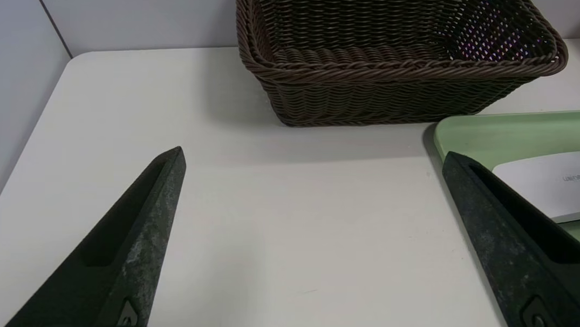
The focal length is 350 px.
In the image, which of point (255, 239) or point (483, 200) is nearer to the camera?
point (483, 200)

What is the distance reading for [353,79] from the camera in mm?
291

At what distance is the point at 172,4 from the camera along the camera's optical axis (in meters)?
0.431

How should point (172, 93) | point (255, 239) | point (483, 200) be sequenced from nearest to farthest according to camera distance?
1. point (483, 200)
2. point (255, 239)
3. point (172, 93)

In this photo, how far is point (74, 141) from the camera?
36.4cm

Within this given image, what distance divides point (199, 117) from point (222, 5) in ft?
0.504

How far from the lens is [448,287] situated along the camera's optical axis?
27.3 centimetres

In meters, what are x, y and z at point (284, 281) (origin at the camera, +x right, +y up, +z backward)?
(-0.005, -0.093, -0.274)

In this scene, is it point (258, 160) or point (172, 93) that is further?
point (172, 93)

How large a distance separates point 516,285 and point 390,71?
0.235 meters

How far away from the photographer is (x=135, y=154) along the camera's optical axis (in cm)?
35.5

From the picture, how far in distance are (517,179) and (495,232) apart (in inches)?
10.28

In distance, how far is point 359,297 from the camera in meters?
0.267

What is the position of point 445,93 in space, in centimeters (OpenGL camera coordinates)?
(14.9, 6.7, -33.7)

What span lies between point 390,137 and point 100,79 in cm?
35.8

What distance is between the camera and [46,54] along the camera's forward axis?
0.415 m

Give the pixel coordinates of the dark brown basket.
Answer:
[400, 61]

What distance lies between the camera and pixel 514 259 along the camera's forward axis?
0.273 feet
